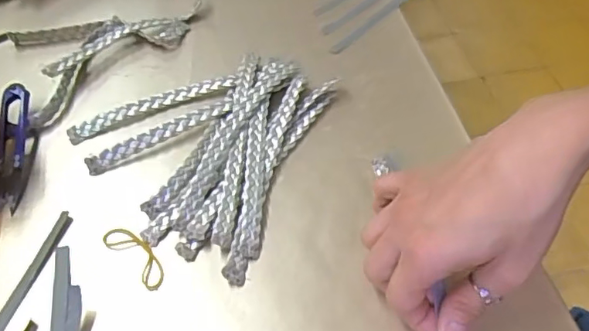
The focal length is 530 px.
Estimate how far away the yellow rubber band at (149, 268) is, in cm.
33.3
